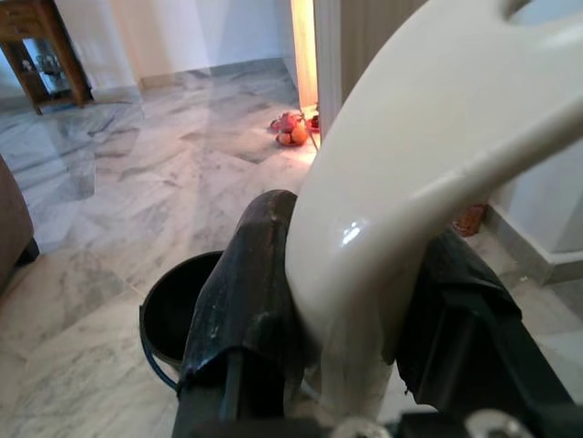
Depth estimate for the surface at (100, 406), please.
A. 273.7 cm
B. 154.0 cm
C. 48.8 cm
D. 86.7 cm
D
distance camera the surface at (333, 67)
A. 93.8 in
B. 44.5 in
B
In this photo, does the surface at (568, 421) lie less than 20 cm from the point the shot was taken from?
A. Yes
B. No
A
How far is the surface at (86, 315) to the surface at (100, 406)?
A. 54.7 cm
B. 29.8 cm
B
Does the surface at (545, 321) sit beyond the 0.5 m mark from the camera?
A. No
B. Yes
B
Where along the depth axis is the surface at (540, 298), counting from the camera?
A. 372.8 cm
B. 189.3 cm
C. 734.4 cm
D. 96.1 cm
D
